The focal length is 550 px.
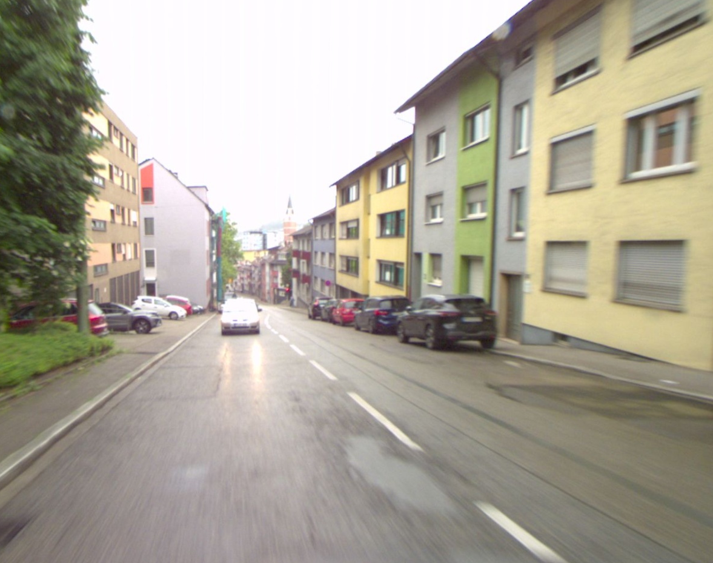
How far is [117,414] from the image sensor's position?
290 inches

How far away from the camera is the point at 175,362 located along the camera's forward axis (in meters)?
13.8

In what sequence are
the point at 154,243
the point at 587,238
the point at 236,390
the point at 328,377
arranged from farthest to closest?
the point at 154,243, the point at 587,238, the point at 328,377, the point at 236,390

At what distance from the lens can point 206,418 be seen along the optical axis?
23.9ft

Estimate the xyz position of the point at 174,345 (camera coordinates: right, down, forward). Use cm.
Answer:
(-651, 225, 1852)

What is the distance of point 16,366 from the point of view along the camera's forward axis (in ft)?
25.1

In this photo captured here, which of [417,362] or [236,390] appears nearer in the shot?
[236,390]

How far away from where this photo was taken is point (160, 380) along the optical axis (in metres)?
10.6

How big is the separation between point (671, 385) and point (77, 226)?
12016 millimetres

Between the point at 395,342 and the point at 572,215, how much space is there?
7097 millimetres

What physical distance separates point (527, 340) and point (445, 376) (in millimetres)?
7331

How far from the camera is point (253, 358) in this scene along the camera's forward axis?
1475 cm

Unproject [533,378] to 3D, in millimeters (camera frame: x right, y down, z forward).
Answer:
(3404, 2013, 12382)

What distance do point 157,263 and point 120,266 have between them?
1679 cm

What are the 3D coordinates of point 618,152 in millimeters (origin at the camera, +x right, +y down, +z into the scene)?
(5664, -2918, 14567)

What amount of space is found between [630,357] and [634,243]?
2522 mm

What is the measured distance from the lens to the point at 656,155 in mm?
13703

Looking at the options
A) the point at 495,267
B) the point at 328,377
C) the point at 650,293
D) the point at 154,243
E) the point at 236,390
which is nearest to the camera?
the point at 236,390

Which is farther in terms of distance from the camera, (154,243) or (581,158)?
(154,243)

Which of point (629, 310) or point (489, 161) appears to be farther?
point (489, 161)

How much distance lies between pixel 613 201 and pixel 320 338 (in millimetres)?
10811

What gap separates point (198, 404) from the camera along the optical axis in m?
8.21

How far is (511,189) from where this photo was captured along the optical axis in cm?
1941
